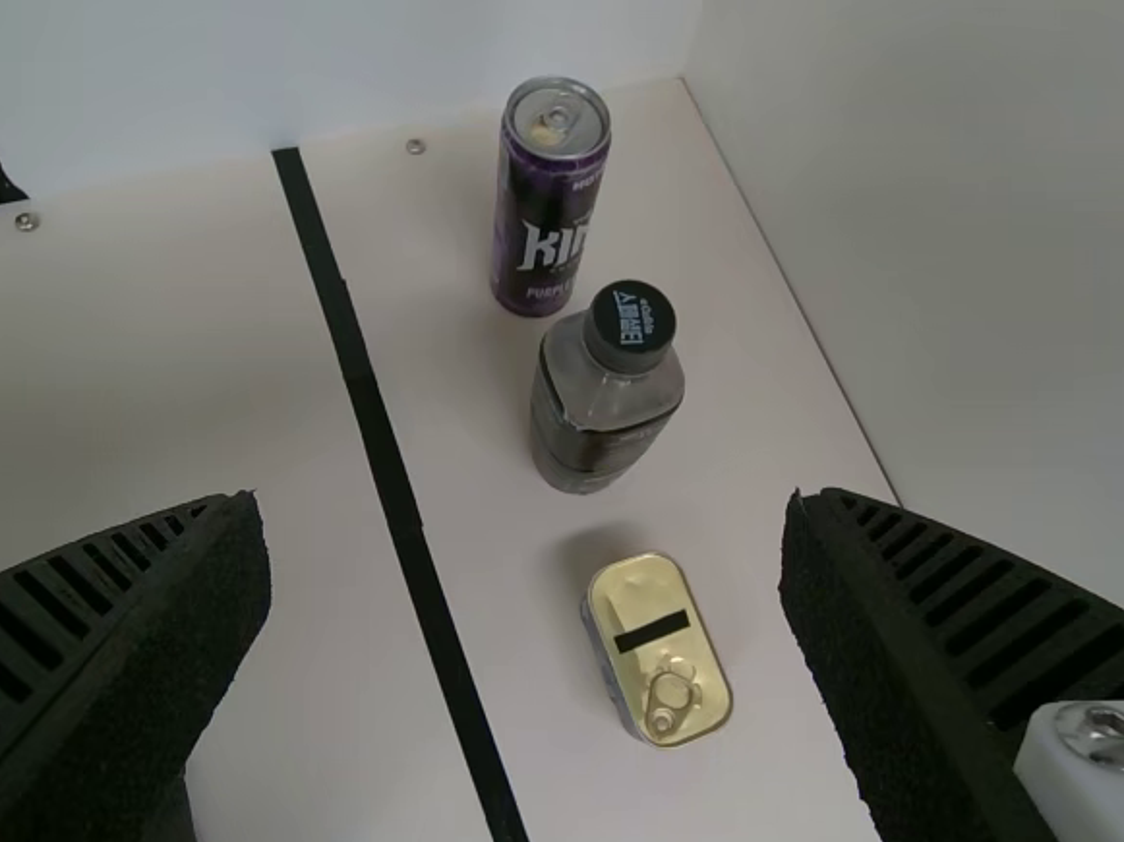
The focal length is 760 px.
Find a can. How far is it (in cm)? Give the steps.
Location: (554, 120)
Endpoints: (498, 193), (595, 200)
Span in the image = sqrt((595 - 498)^2 + (200 - 193)^2) = 97 px
Real span: about 5.3 cm
Distance from the camera = focal length * real span / span in the image = 760 * 5.3 / 97 = 41.5 cm
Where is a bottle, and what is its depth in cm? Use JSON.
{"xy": [610, 386], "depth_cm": 35.4}
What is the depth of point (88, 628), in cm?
8.0
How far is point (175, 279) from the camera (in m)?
0.487
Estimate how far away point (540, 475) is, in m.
0.480
